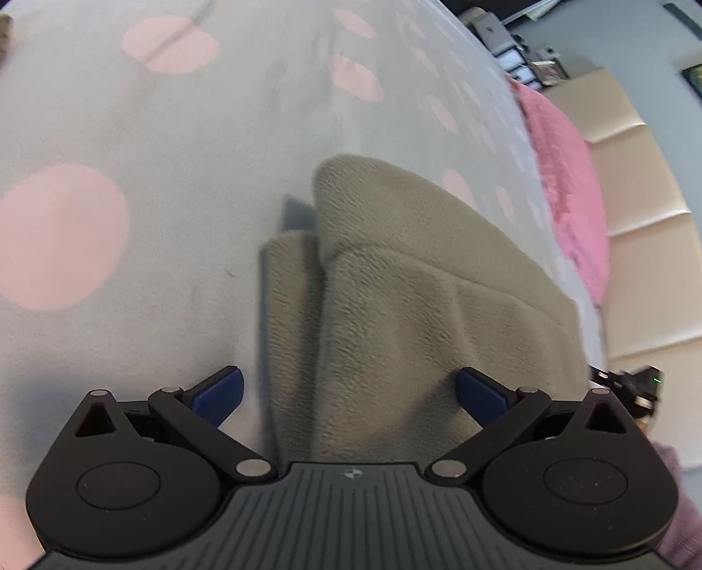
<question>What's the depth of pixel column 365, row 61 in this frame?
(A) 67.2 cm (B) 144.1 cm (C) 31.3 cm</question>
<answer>(C)</answer>
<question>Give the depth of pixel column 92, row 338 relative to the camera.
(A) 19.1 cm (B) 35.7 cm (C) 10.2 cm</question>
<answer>(C)</answer>
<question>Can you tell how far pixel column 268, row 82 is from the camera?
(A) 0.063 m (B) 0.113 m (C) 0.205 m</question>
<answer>(C)</answer>
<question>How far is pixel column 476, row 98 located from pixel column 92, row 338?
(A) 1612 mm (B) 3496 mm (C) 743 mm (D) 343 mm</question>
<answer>(C)</answer>
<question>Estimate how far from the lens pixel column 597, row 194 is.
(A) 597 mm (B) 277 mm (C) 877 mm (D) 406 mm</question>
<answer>(C)</answer>
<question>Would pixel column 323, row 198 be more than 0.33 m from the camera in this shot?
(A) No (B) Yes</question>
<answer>(A)</answer>
